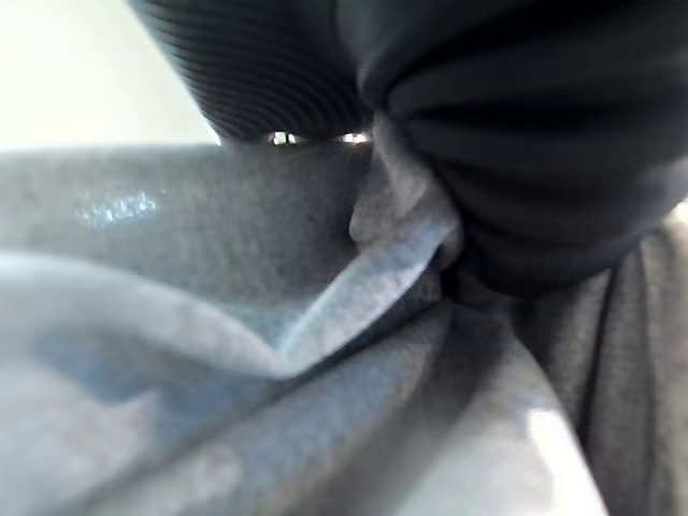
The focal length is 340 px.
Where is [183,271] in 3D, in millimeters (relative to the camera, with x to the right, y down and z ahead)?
(-38, -1, 75)

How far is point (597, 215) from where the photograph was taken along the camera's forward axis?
6.2 centimetres

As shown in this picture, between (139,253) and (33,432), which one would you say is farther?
(139,253)

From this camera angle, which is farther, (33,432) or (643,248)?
(643,248)

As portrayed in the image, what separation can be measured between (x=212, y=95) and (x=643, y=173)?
3.42 inches

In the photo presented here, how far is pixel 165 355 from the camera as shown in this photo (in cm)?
6.1

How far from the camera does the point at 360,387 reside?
0.065m

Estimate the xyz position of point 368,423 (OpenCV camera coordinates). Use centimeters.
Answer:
(0.3, 2.7, 6.2)

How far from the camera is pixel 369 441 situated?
2.44 inches

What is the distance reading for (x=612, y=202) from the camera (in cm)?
6.0

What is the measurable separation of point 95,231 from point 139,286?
0.021 meters

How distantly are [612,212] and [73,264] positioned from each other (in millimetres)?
101

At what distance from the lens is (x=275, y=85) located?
75 mm

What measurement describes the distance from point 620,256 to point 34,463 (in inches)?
4.33

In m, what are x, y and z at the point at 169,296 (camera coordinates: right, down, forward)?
(-0.035, 0.004, 0.064)

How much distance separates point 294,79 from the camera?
0.241ft

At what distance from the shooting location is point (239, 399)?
0.199 feet

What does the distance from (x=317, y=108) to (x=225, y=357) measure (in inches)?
2.37

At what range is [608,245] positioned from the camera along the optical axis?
0.067 meters
